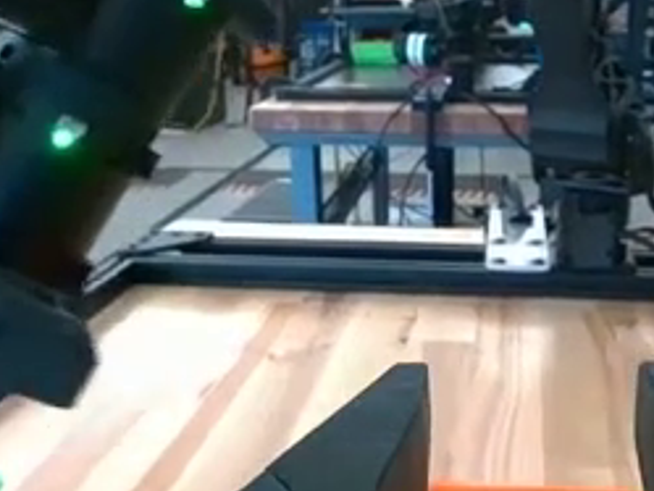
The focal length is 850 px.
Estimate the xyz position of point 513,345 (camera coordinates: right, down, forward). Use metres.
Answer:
(0.126, 0.067, 0.559)

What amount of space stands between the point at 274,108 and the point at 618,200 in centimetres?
122.7

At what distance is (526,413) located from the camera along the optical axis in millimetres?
468

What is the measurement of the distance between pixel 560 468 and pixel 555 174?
0.273 metres

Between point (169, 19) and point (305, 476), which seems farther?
point (169, 19)

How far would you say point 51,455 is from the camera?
0.461 m

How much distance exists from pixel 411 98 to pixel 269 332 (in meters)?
1.199

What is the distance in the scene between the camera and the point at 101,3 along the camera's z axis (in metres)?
0.265

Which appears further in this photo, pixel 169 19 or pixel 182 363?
pixel 182 363

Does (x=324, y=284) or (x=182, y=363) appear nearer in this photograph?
(x=182, y=363)

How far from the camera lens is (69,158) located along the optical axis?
0.871ft

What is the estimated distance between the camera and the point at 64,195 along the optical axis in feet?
0.879

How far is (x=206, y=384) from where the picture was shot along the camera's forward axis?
1.743 feet

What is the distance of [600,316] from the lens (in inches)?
23.44

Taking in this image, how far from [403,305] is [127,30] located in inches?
16.02

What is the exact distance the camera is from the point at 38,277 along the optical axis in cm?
27.2

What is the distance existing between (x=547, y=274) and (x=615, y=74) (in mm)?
159

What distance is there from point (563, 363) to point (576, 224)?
144 mm

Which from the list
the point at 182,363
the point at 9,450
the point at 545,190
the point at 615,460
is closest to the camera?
the point at 615,460

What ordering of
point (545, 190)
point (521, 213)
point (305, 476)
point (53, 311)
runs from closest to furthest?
point (305, 476) < point (53, 311) < point (545, 190) < point (521, 213)

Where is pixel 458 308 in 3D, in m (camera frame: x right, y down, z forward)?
(0.099, 0.047, 0.628)

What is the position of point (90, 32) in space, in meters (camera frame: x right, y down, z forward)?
(-0.068, -0.062, 0.265)

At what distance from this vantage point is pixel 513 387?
1.642ft
